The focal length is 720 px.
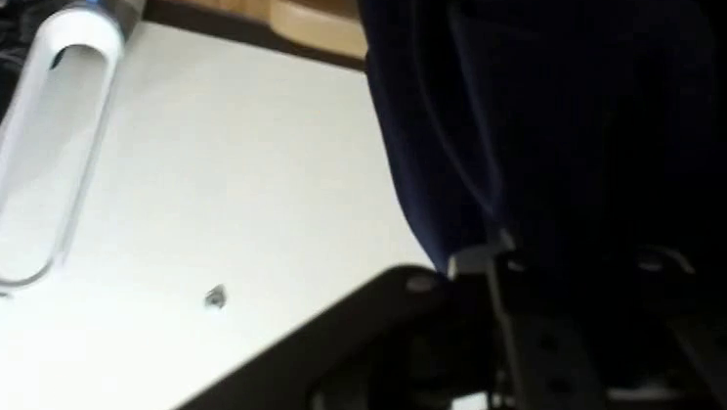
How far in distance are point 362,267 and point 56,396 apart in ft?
3.206

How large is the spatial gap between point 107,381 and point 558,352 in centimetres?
232.5

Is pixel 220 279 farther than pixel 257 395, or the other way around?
pixel 220 279

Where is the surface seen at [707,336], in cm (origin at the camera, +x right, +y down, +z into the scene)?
(4.8, 1.8, 9.7)

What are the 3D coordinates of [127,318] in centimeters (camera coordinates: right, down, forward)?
(-70.9, 34.0, 225.7)

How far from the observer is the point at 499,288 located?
121 mm

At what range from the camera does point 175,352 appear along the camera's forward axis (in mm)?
2244

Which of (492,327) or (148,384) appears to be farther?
(148,384)

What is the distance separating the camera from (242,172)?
238.8 centimetres

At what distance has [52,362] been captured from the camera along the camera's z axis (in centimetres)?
223.8

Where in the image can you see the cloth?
(620, 28)

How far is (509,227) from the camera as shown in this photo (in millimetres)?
140

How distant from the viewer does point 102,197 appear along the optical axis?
232.5 centimetres

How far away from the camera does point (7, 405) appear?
2.228 m

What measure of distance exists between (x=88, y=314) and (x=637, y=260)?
91.51 inches

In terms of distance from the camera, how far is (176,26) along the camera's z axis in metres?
2.462

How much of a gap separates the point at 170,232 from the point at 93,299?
0.296 metres

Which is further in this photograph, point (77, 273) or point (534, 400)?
point (77, 273)
